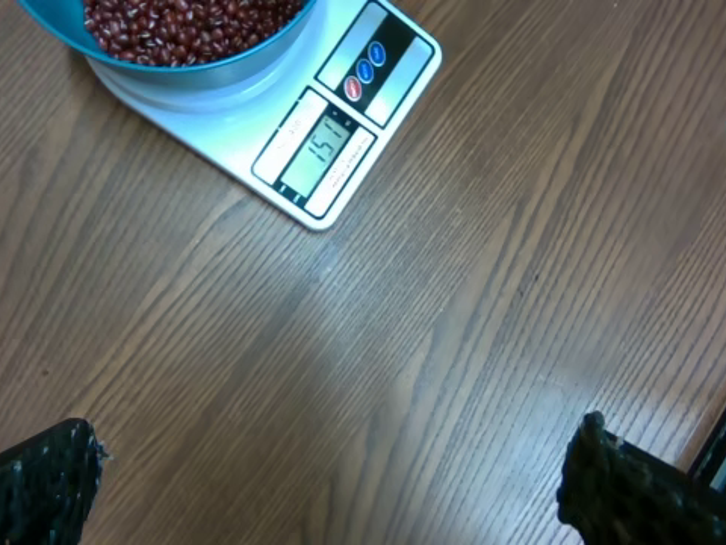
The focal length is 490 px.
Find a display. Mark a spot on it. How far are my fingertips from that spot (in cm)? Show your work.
Where the fingertips would meet: pixel (333, 448), depth: about 9.5 cm
Display: pixel (318, 152), depth: about 31.3 cm
Ahead = object depth - fingertip depth = 31.3 - 9.5 = 21.8 cm
Right of the fingertips: about -1.2 cm
Down from the fingertips: about -11.1 cm
Total distance = sqrt(ahead^2 + right^2 + down^2) = sqrt(21.8^2 + (-1.2)^2 + (-11.1)^2) = 24.5 cm
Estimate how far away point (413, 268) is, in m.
0.332
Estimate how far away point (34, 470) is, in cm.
7.6
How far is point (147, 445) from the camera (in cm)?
31.0
